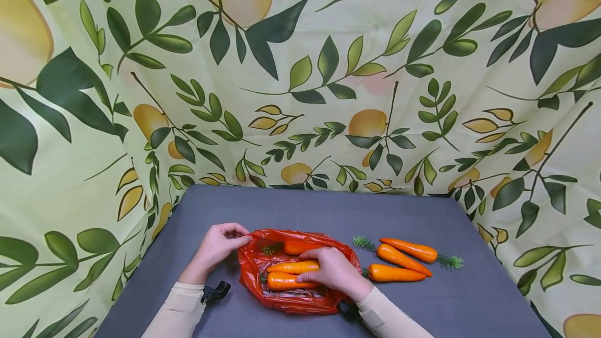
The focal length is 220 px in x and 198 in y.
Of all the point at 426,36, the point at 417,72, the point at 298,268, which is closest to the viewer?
the point at 426,36

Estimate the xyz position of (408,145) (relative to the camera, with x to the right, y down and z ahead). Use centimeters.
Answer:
(33.2, -8.0, 68.5)

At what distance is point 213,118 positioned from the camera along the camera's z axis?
0.598 m

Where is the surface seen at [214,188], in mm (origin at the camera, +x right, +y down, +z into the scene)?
(-324, 82, 831)

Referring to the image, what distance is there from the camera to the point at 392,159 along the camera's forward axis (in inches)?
28.68

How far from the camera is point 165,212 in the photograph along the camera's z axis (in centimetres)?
63.1

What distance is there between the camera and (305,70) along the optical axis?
0.502 m

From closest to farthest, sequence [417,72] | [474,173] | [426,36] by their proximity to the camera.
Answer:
1. [426,36]
2. [417,72]
3. [474,173]

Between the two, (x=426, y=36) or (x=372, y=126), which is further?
(x=372, y=126)

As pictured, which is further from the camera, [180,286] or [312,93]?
[312,93]

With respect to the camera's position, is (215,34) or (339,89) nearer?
(215,34)

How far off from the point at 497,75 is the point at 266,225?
74.8 cm

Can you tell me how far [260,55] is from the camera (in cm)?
47.3

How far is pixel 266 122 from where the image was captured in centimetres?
60.4

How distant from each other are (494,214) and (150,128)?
99.8 centimetres

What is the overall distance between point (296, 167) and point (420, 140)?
15.61 inches

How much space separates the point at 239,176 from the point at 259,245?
293 mm

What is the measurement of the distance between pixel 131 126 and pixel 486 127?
2.874 ft

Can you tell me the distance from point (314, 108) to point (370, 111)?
0.147 m

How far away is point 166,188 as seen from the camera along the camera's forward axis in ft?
2.009

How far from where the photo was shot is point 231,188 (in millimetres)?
836

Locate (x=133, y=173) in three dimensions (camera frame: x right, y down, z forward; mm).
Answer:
(-302, 10, 396)

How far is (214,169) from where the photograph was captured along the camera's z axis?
778 mm
